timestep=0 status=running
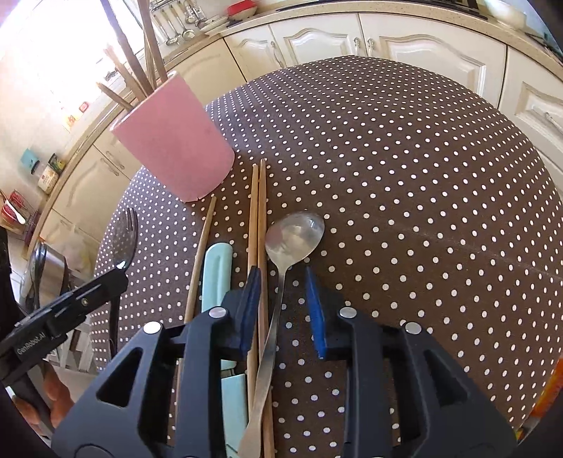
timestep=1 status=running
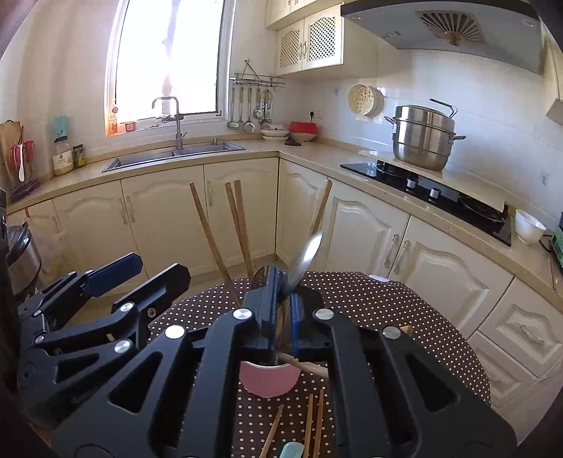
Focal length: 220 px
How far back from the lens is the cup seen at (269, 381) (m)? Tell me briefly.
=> Its depth is about 0.173 m.
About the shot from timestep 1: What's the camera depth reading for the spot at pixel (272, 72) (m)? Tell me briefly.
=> That's 1.486 m.
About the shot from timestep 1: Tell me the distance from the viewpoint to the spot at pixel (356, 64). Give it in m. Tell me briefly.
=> Somewhere near 0.981 m.
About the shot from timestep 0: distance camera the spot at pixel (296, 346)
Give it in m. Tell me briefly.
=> About 0.109 m from the camera.
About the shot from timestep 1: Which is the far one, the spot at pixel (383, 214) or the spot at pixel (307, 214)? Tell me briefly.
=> Probably the spot at pixel (307, 214).
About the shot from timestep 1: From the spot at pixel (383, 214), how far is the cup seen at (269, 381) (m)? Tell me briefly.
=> I'd say 0.665 m.
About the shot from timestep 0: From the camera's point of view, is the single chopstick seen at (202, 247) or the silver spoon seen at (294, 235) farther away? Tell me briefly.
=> The single chopstick lies farther out.
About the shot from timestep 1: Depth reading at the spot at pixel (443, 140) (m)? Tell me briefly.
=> That's 0.642 m.
